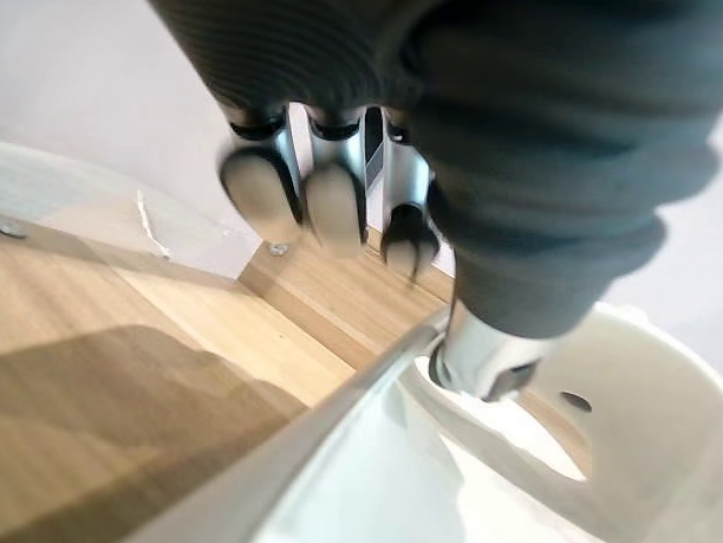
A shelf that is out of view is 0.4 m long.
what depth is the surface at <85, 407> at about 6 cm
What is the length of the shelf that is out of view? The shelf is 0.4 m long.
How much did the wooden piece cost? The photo can't show what the wooden piece cost, so I can't tell.
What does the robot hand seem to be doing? It seems to be gripping or reaching for a pale, curved object by an opening in it.
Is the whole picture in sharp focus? No, the picture looks soft, and parts of it are blurry.
